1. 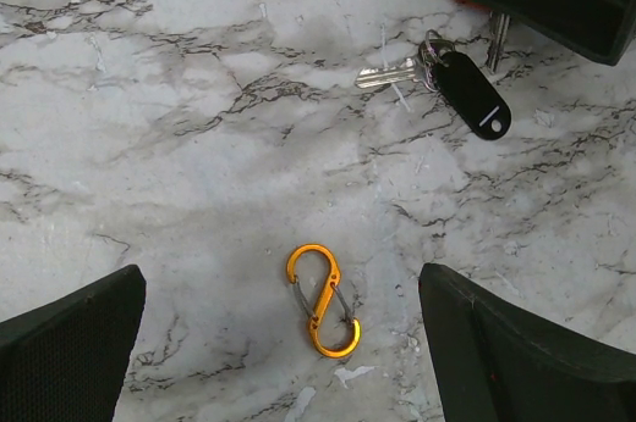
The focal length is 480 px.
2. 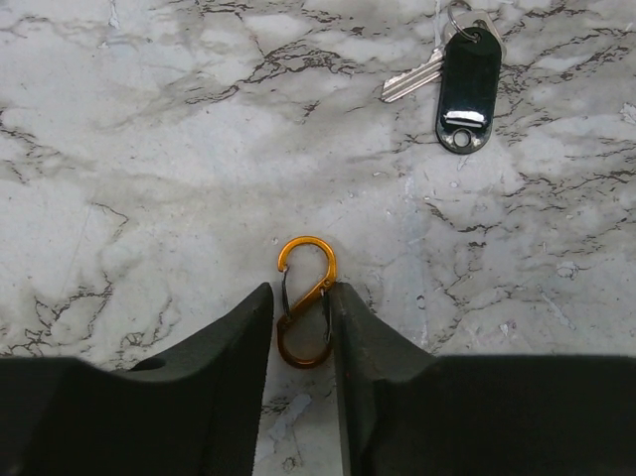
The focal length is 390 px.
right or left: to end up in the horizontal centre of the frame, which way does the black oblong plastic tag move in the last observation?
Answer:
left
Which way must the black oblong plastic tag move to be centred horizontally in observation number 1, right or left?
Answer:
left
